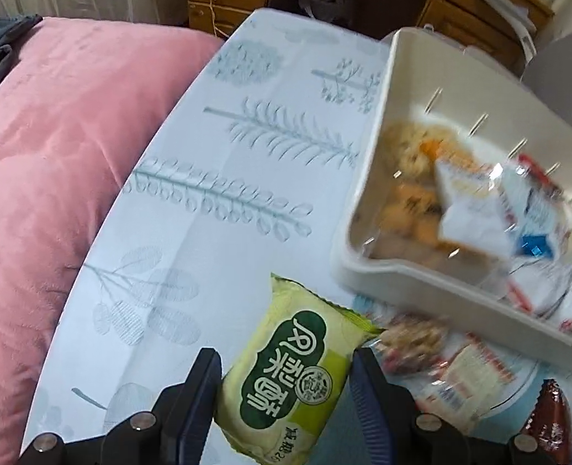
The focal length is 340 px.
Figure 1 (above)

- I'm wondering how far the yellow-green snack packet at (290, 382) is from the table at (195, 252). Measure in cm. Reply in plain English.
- It's about 16.6 centimeters.
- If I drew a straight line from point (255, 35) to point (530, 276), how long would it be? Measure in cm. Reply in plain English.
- Looks like 38.2 centimeters.
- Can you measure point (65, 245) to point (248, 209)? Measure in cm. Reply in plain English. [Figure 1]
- It comes to 28.6 centimeters.
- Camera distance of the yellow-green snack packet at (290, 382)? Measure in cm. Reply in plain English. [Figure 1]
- Looks like 10.5 centimeters.
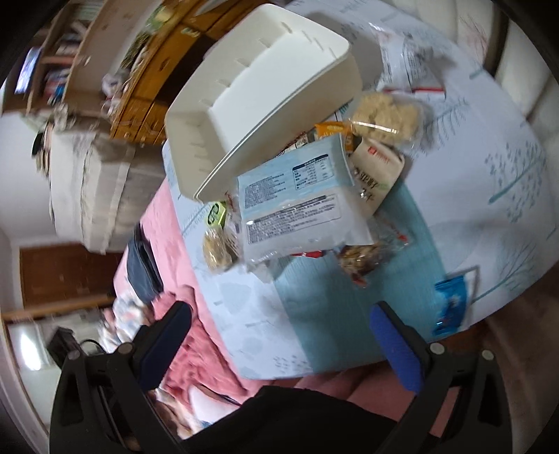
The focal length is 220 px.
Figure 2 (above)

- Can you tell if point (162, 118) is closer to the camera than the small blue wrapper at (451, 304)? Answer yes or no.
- No
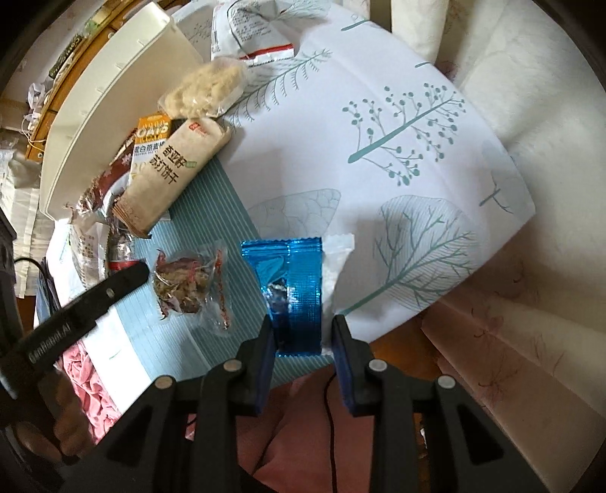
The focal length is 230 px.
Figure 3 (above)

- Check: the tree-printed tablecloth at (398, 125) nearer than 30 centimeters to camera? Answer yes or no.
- Yes
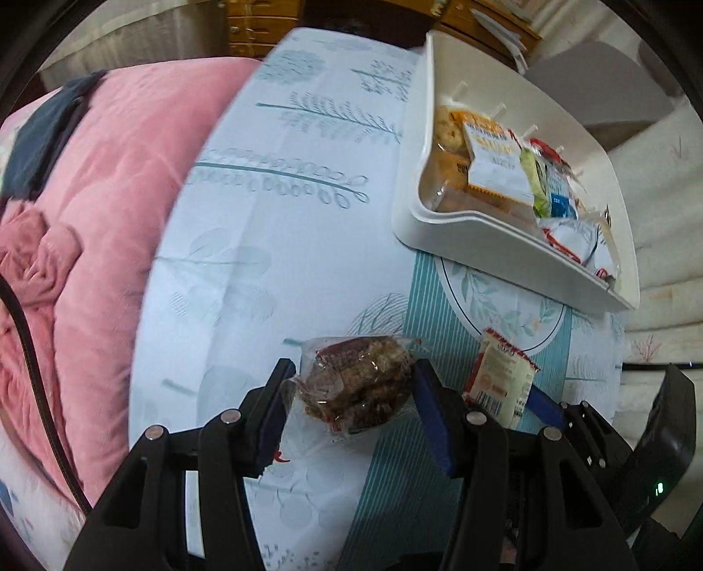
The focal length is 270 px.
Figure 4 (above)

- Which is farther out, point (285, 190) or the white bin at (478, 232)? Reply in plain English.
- It would be point (285, 190).
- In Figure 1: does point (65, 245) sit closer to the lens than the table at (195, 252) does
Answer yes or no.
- No
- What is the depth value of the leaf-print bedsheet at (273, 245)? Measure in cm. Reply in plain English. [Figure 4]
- It's 19.5 centimeters away.
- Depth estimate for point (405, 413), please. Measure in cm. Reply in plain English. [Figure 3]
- Around 5.1 centimeters.
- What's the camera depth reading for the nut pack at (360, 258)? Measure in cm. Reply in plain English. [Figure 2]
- Estimated at 21.9 centimeters.
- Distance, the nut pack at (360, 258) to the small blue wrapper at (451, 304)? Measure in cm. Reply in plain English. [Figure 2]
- Just about 12.0 centimeters.
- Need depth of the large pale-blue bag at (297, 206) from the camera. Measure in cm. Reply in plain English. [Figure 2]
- The camera is 21.4 centimeters from the large pale-blue bag at (297, 206).
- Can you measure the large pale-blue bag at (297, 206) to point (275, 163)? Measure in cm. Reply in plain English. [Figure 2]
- My estimate is 6.6 centimeters.
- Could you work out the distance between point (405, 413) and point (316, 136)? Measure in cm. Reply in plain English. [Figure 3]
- I'd say 18.7 centimeters.
